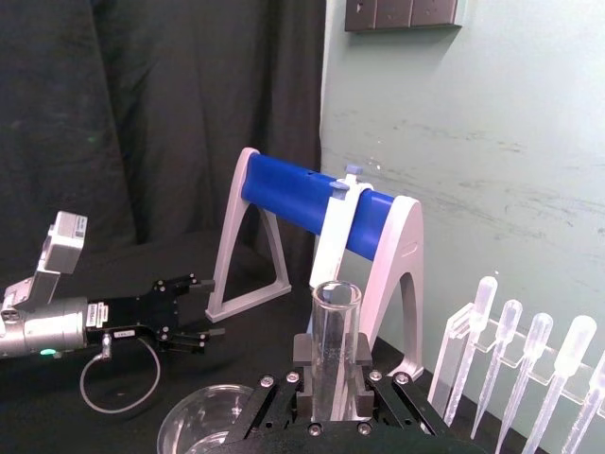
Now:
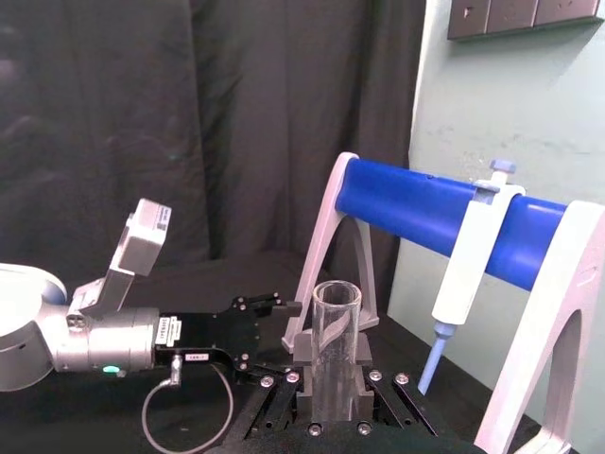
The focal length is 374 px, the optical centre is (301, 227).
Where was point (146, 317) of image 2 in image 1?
[76, 305]
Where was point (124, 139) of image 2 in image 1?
[35, 134]
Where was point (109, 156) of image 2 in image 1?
[20, 151]
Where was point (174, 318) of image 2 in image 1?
[101, 303]
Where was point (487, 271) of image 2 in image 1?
[347, 248]
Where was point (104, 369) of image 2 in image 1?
[41, 352]
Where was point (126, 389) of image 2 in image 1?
[62, 365]
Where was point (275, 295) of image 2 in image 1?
[191, 276]
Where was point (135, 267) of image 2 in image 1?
[60, 267]
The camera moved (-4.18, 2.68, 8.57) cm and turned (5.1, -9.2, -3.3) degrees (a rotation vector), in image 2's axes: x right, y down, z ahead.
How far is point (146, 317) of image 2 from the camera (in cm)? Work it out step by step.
In image 1: (76, 305)
Lens distortion: small
With the camera's turn undone = (76, 305) rotated by (-5.1, 9.2, 3.3) degrees = (143, 322)
Disparity in y = 322 - 317 = 5 px, too small to triangulate
Depth: about 34.7 cm
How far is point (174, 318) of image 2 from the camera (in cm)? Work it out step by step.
In image 1: (101, 303)
Lens distortion: small
With the camera's turn undone = (101, 303) rotated by (-5.1, 9.2, 3.3) degrees = (165, 322)
Disparity in x = 165 - 174 = -9 px, too small to triangulate
Depth: about 37.0 cm
